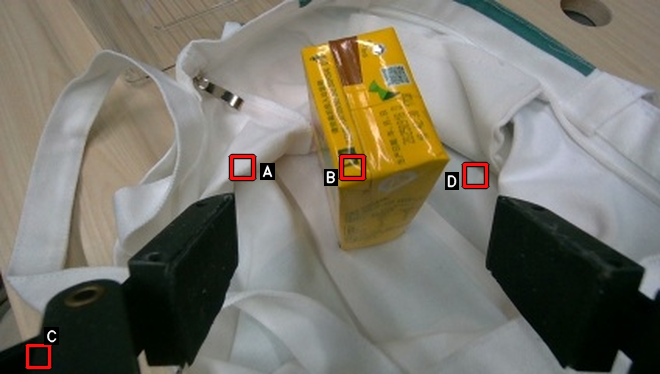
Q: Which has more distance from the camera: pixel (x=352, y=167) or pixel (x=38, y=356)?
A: pixel (x=352, y=167)
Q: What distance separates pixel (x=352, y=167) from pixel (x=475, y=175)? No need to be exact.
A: 15 cm
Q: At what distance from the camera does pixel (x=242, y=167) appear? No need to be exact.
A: 19 cm
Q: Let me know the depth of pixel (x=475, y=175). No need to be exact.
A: 23 cm
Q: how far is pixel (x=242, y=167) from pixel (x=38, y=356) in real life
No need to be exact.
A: 15 cm
